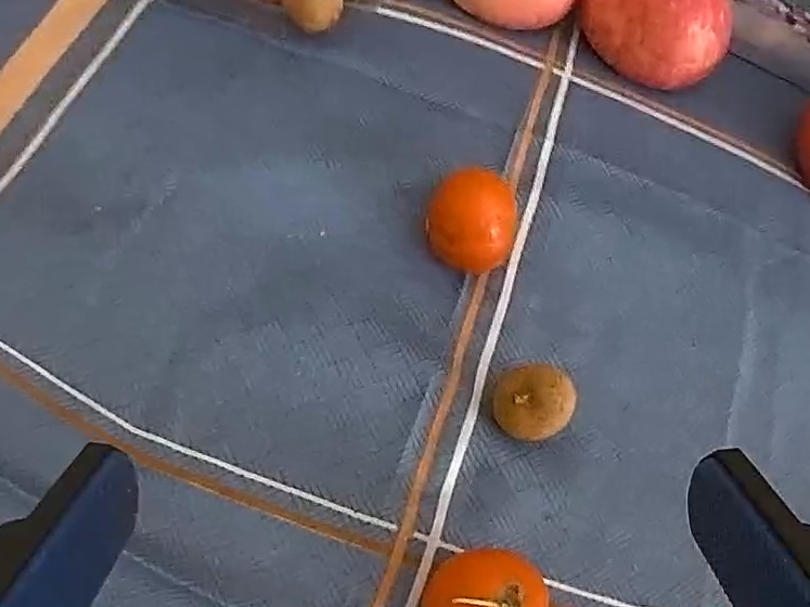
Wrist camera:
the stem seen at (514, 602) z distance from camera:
163 millimeters
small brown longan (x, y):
(535, 402)
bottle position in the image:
not in frame
